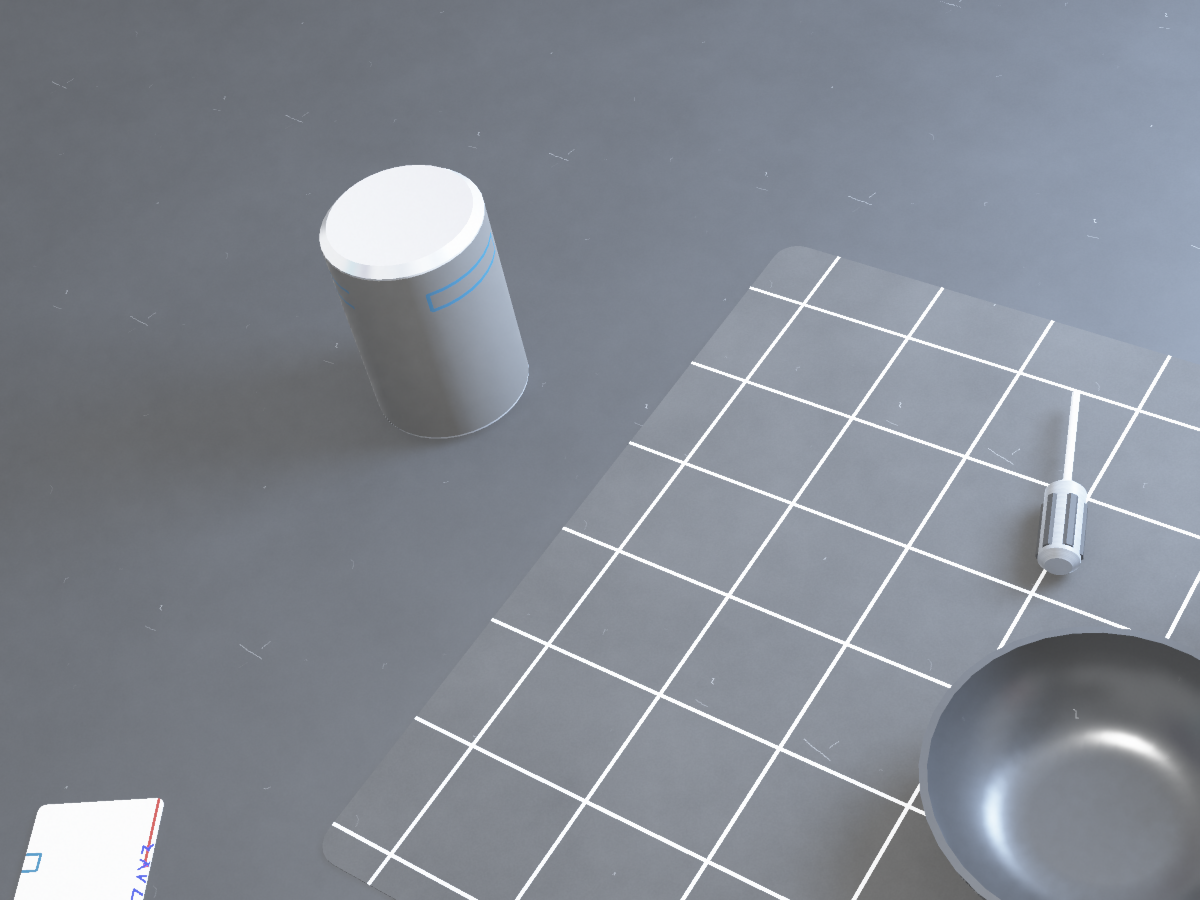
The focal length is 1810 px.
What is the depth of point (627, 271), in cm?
90.4
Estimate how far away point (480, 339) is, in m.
0.808
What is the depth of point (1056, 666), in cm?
68.4
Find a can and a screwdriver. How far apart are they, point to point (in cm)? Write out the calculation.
Can: at (426, 300), depth ~ 77.8 cm
Screwdriver: at (1063, 513), depth ~ 73.7 cm
Difference in the image plane ~ 27.9 cm
Depth difference = 77.8 - 73.7 = 4.1 cm
Distance = sqrt(difference in the image plane**2 + depth difference**2) = sqrt(27.9**2 + 4.1**2) = 28.2 cm
